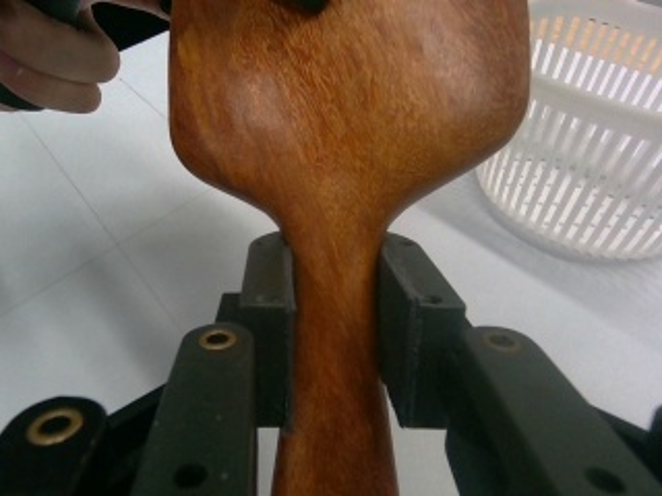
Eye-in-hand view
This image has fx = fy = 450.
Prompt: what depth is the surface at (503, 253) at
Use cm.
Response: around 27.1 cm

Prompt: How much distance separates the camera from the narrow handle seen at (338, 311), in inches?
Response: around 3.4 in

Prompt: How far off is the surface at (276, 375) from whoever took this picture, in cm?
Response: around 7.5 cm

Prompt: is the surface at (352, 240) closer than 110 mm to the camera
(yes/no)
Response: yes

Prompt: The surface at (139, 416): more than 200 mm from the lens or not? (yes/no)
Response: no

